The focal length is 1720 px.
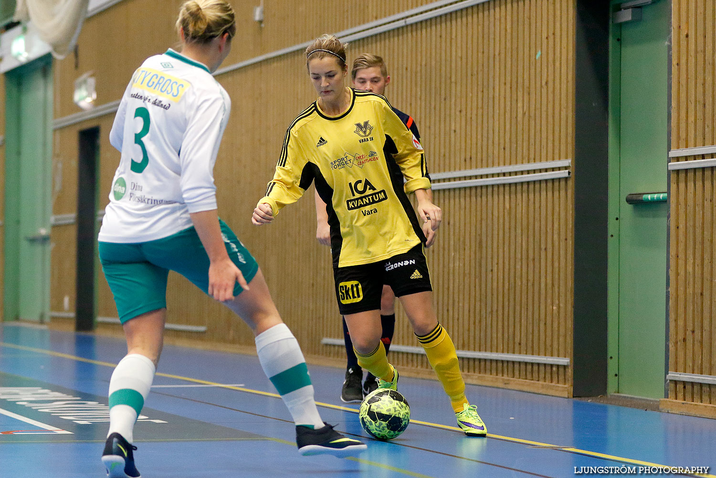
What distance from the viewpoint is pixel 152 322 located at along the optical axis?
5.97 meters

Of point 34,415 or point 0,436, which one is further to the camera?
point 34,415

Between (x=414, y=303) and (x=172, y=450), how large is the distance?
4.62 ft

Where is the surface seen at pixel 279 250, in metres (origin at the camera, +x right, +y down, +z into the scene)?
(-0.86, 0.13, 18.72)

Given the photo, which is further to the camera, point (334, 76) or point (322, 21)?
point (322, 21)

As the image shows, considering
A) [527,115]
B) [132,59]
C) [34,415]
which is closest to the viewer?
[34,415]

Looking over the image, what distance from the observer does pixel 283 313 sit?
61.0 feet

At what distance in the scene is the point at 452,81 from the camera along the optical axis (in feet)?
46.8

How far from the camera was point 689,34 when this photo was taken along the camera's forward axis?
1032 centimetres

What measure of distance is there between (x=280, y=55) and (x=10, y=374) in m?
6.06

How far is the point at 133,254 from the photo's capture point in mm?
5949

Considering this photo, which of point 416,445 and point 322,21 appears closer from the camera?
point 416,445

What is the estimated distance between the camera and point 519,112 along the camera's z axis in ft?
42.4

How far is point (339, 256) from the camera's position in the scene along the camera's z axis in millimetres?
8508

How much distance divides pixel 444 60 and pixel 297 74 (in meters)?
3.93

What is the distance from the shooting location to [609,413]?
1030cm

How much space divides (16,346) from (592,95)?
10.4 m

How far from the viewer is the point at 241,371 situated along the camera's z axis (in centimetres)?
1520

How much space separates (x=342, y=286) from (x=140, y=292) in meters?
2.48

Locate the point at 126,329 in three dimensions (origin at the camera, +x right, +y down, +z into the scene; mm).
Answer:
(-805, 314, 5957)

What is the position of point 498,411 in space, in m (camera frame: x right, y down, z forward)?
(0.84, 1.04, 10.32)

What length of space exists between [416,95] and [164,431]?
7.12 meters

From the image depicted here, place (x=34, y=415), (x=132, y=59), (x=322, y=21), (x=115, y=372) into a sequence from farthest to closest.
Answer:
(x=132, y=59) → (x=322, y=21) → (x=34, y=415) → (x=115, y=372)
